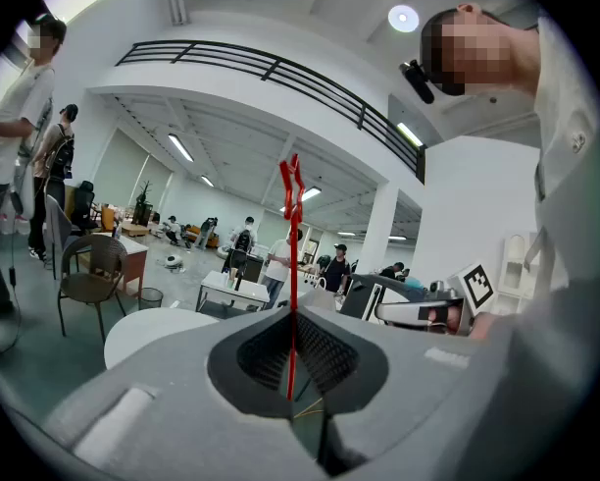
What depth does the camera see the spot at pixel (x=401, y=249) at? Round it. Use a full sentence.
The picture puts the spot at pixel (x=401, y=249) at a depth of 453 centimeters.

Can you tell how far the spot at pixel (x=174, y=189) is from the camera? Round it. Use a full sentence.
The estimated depth of the spot at pixel (x=174, y=189) from the camera is 427 centimeters.

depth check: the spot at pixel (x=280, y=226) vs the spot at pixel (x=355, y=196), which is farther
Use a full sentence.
Of the spot at pixel (x=280, y=226) and the spot at pixel (x=355, y=196), the one with the larger depth is the spot at pixel (x=280, y=226).

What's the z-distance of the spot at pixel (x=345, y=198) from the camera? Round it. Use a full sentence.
The spot at pixel (x=345, y=198) is at a depth of 361 centimeters.

